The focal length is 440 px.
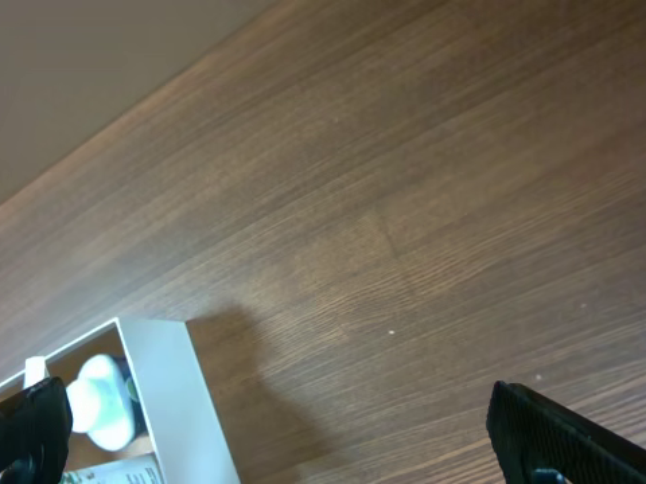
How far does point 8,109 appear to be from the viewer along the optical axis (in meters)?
0.47

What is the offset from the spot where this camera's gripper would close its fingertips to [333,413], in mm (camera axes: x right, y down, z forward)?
(16, 121, 303)

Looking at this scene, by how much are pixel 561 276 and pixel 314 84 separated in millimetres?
306

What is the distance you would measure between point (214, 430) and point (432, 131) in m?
0.36

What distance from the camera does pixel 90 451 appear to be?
15.69 inches

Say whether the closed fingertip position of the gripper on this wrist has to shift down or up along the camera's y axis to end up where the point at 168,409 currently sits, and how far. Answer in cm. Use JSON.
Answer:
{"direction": "down", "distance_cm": 10.9}

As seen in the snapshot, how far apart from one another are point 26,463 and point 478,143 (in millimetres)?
412

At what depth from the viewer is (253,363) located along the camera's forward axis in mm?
430

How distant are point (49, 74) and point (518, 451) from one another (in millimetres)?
548

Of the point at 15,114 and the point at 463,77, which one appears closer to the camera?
the point at 463,77

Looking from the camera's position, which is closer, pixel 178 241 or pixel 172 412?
pixel 172 412

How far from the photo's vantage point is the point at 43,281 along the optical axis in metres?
0.53

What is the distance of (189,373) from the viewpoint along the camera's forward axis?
419 mm

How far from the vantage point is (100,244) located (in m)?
0.52

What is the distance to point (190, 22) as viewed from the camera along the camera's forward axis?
48.4cm

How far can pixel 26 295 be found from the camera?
0.54m

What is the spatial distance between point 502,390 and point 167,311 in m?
0.43

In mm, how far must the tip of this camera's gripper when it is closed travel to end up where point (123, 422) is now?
316

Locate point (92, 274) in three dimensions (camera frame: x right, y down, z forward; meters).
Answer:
(-0.282, 0.040, 0.512)

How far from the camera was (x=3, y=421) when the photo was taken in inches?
2.69

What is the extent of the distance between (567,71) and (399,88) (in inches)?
5.82

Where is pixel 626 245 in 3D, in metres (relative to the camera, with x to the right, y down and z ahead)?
(0.239, 0.003, 0.361)

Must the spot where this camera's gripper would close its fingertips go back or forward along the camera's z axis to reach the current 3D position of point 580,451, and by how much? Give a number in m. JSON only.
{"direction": "back", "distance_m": 0.024}

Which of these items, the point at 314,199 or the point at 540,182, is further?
the point at 314,199

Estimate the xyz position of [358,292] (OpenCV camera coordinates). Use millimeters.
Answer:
(33, 47, 415)

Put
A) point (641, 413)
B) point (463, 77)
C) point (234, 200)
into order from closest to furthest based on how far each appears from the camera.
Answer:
point (641, 413) < point (463, 77) < point (234, 200)

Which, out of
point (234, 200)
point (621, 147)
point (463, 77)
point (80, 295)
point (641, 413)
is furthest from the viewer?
point (80, 295)
